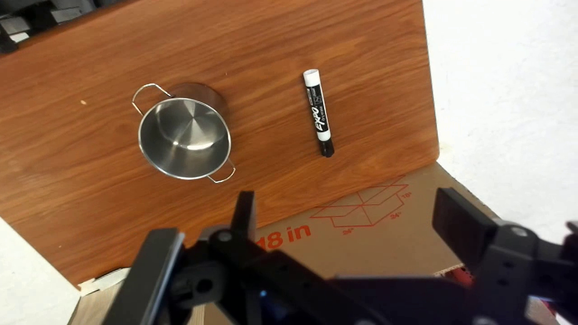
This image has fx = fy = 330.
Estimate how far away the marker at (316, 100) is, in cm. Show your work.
True span ~ 12.2 cm
Endpoints: (310, 69), (327, 157)
Span in pixels = sqrt((327 - 310)**2 + (157 - 69)**2) = 90 px
Distance from the camera = focal length * true span / span in pixels = 330 * 12.2 / 90 = 44.7 cm
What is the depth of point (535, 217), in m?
1.66
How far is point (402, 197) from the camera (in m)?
0.48
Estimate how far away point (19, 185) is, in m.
0.42
